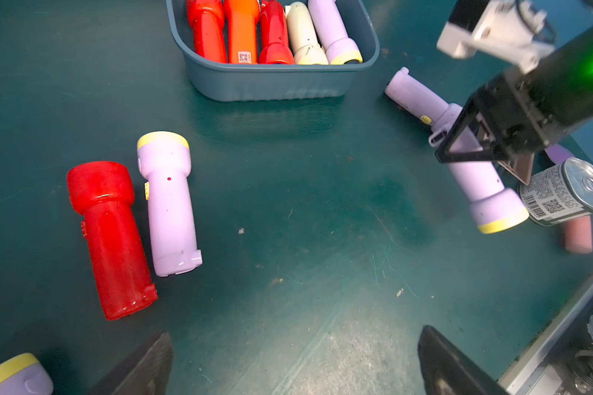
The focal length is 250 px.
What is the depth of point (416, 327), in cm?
26.2
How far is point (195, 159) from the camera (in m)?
0.264
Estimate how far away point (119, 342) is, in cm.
19.9
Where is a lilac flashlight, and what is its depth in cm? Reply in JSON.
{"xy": [488, 199], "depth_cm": 26.9}
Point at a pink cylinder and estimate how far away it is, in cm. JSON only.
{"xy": [580, 236], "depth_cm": 33.3}
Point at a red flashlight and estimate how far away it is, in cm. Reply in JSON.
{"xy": [109, 236], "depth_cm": 19.0}
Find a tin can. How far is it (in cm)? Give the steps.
Position in the image: (563, 190)
Edge pixels: (558, 164), (572, 219)
Size in the image = sqrt((572 - 558)**2 + (219 - 164)**2) = 57 px
Real size ~ 6.9 cm
Distance = focal length * real size / size in the image = 250 * 6.9 / 57 = 30.3 cm
